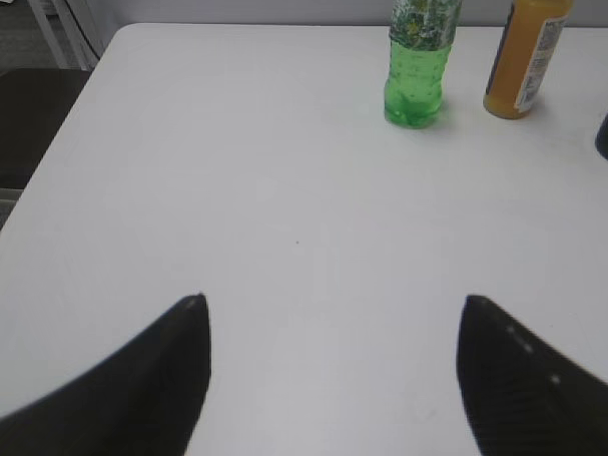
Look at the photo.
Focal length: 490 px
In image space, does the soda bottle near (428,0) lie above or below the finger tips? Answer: above
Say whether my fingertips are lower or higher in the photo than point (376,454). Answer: higher
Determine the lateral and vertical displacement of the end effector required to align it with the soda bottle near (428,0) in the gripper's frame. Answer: 7.8 cm to the right / 8.2 cm up
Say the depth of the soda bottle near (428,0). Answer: 38.3 cm
